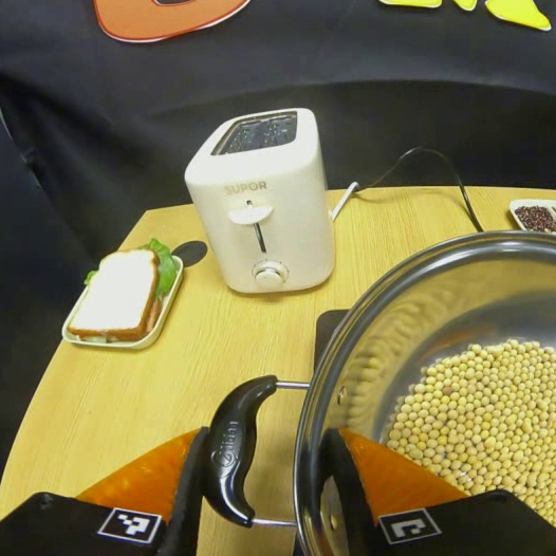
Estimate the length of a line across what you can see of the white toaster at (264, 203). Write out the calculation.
Real size ≈ 11.4 cm
Edges: (197, 215), (326, 193)
Size in the image = √((326 - 197)² + (215 - 193)²) = 131 px
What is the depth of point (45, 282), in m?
0.57
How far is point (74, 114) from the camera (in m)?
0.43
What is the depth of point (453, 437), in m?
0.17
